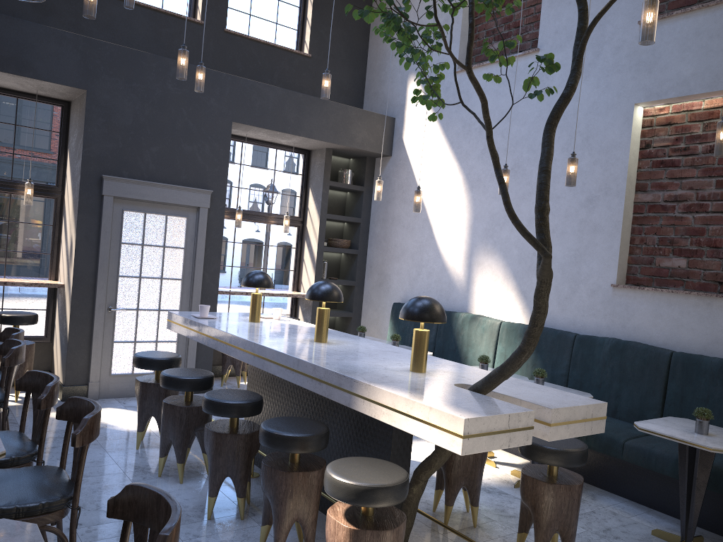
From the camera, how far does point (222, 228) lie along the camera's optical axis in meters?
6.89

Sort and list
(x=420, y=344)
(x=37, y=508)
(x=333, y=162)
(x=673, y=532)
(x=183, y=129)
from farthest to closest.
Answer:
1. (x=333, y=162)
2. (x=183, y=129)
3. (x=673, y=532)
4. (x=420, y=344)
5. (x=37, y=508)

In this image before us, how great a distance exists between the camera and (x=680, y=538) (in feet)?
13.0

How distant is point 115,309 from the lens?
6235mm

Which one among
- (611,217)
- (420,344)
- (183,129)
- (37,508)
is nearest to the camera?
(37,508)

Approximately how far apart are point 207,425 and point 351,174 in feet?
16.9

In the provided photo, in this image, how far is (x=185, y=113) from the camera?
258 inches

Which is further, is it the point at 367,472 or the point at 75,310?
the point at 75,310

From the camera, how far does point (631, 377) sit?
516cm

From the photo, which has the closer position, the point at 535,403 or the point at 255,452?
the point at 535,403

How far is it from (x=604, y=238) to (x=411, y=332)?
8.45 feet

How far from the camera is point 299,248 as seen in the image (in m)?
8.32

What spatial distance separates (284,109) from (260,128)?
1.27 feet

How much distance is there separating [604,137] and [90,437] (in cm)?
491

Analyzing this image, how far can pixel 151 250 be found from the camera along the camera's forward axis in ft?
21.2

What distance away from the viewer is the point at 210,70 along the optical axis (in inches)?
263

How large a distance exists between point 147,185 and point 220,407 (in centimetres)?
342

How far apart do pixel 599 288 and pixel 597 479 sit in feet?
5.48

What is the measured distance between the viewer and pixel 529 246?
6.30 m

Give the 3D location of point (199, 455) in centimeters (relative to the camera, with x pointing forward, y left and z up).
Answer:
(487, 126, -139)

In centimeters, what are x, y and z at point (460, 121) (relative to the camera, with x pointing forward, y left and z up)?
(720, -114, 179)

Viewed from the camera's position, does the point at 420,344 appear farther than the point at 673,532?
No

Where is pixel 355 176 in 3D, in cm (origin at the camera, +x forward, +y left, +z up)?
(858, 8, 138)
